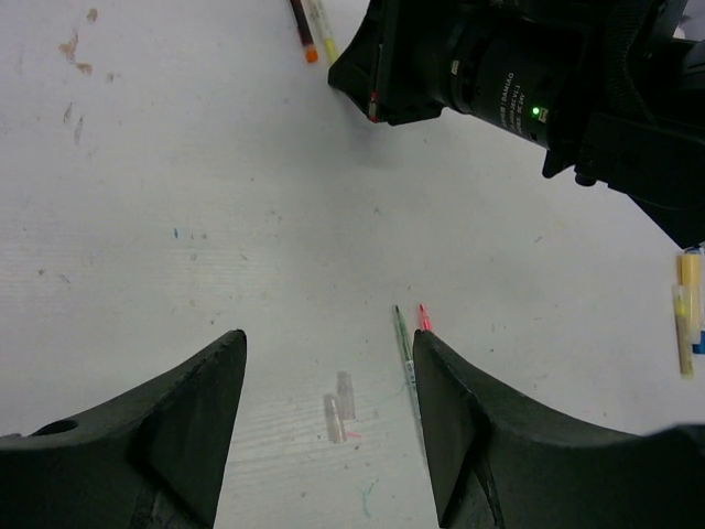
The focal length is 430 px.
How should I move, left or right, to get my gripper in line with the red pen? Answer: Right, that's it.
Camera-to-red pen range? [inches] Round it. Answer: 14 inches or so.
